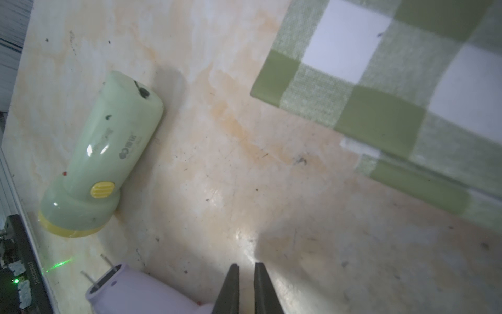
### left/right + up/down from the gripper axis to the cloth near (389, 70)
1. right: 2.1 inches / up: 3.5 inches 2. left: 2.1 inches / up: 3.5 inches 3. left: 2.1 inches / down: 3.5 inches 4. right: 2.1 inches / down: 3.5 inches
1

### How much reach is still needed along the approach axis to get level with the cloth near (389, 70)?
0.5 inches

